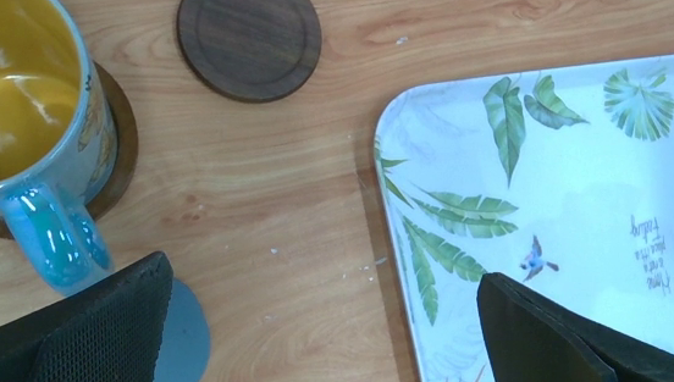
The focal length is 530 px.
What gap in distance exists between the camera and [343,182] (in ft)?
1.116

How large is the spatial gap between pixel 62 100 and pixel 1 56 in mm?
44

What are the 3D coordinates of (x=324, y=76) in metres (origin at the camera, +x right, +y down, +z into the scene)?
(-0.009, -0.074, 0.346)

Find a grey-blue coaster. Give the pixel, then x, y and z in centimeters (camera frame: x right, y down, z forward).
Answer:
(181, 338), at (-8.9, 8.4, 29.5)

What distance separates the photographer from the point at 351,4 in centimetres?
35.9

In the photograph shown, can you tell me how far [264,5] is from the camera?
1.094 ft

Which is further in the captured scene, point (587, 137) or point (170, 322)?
point (587, 137)

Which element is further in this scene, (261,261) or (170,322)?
(261,261)

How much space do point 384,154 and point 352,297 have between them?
0.310 feet

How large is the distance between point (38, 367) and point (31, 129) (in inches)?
9.36

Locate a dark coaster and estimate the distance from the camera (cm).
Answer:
(122, 162), 29.2 cm

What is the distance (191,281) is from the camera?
11.92 inches

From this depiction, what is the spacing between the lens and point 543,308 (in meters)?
0.109

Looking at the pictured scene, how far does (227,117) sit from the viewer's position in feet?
1.058

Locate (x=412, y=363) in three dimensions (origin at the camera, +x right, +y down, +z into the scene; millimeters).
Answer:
(48, 111, 338)

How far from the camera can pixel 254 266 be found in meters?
0.315

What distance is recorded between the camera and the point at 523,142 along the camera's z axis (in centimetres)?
38.0

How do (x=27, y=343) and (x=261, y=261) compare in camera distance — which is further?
(x=261, y=261)

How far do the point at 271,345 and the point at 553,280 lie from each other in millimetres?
203
